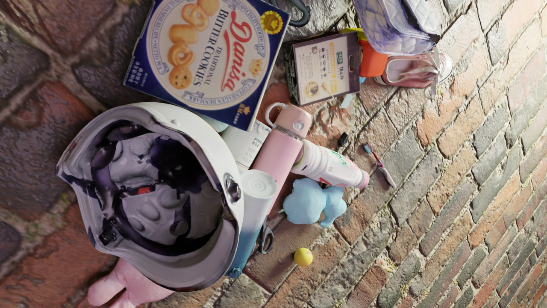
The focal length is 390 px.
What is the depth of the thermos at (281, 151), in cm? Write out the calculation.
Edge pixels: (308, 112), (267, 213)
Physical size across the line of sight: about 19.7 cm
Size in the image = sqrt((308 - 267)^2 + (213 - 112)^2) = 109 px
Depth = focal length * physical size / size in the image = 390 * 19.7 / 109 = 70.5 cm
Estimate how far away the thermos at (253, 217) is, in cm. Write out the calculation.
Edge pixels: (252, 169), (237, 277)
Physical size across the line of sight: about 18.6 cm
Size in the image = sqrt((252 - 237)^2 + (277 - 169)^2) = 109 px
Depth = focal length * physical size / size in the image = 390 * 18.6 / 109 = 66.6 cm
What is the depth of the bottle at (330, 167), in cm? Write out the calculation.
Edge pixels: (298, 155), (367, 184)
Physical size across the line of sight: about 15.1 cm
Size in the image = sqrt((367 - 298)^2 + (184 - 155)^2) = 75 px
Depth = focal length * physical size / size in the image = 390 * 15.1 / 75 = 78.5 cm
